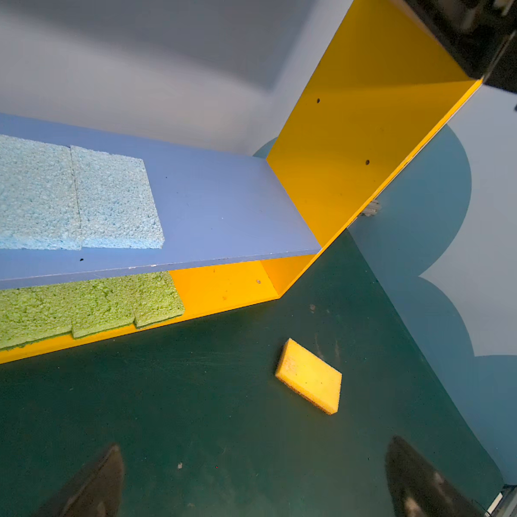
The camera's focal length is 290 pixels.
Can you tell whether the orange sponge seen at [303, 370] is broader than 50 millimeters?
Yes.
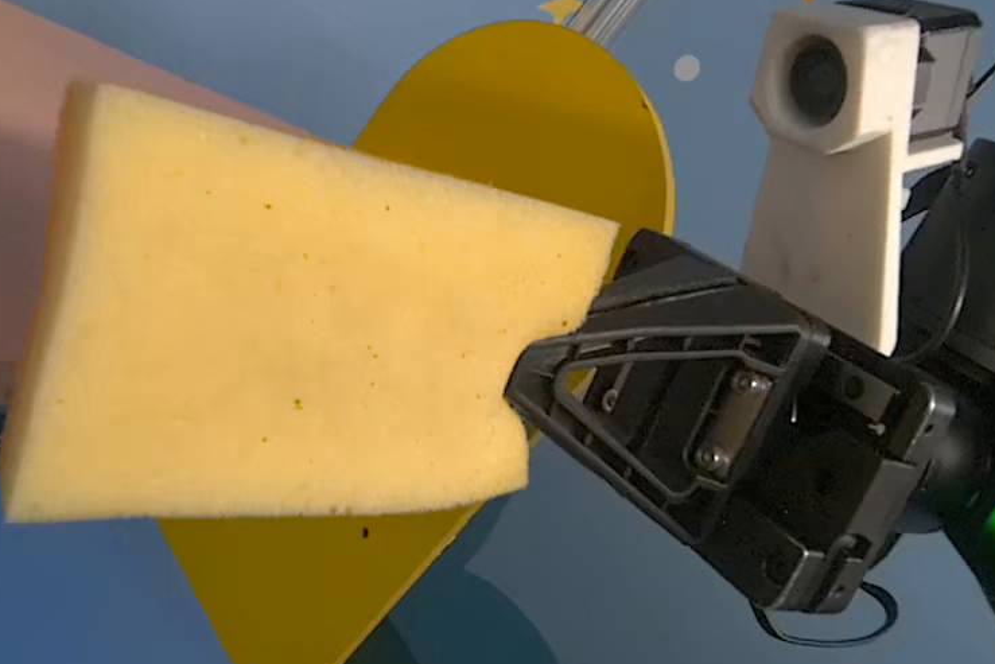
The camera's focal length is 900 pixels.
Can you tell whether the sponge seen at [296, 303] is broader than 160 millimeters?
No.
